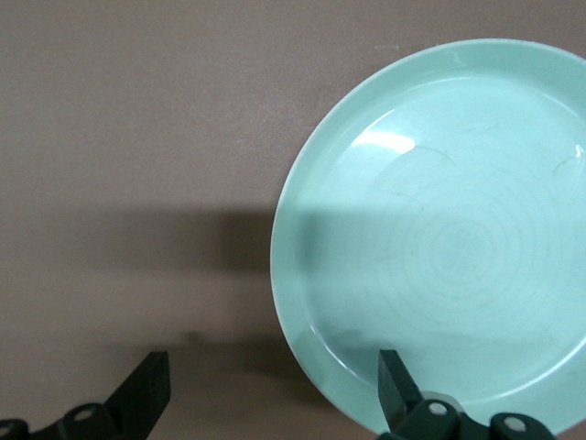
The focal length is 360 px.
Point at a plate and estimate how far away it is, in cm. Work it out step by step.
Pixel: (430, 237)
Edges: (428, 49), (428, 390)
Apparent size = 390 - 49 = 341 px
Real size ≈ 15.8 cm
Distance = focal length * real size / apparent size = 360 * 15.8 / 341 = 16.7 cm
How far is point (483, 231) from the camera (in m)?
0.17
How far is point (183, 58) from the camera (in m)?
0.15
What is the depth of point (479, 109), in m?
0.16
